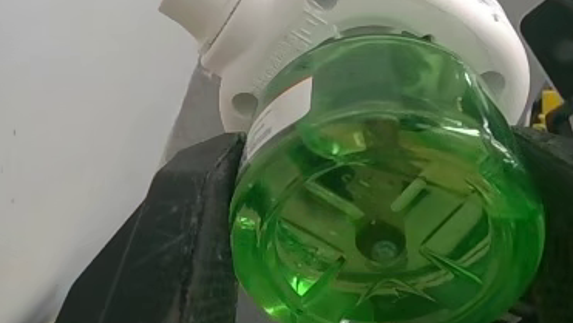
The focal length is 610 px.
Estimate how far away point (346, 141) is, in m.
0.078
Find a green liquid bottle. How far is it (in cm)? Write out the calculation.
Location: (386, 214)
Endpoints: (235, 193), (536, 193)
Size in pixels = 536 − 235 = 301 px
Real size ≈ 3.9 cm
Depth = focal length × real size ÷ size in pixels = 610 × 3.9 ÷ 301 = 7.9 cm
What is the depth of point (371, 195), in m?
0.081
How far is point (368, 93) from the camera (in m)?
0.082
